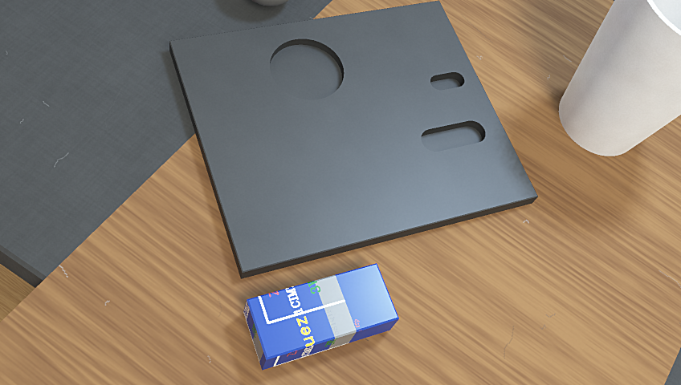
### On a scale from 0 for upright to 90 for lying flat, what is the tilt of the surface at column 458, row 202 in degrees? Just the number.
90

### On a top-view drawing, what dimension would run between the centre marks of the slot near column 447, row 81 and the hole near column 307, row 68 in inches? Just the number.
3

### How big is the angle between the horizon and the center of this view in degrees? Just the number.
60

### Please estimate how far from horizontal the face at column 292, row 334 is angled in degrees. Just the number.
0

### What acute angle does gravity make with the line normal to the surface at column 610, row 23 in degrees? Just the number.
84

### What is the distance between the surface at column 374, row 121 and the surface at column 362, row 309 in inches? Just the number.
5

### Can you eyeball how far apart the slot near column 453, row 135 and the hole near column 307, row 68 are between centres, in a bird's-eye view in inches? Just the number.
4

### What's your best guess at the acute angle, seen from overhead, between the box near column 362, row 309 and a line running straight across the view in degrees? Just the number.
20

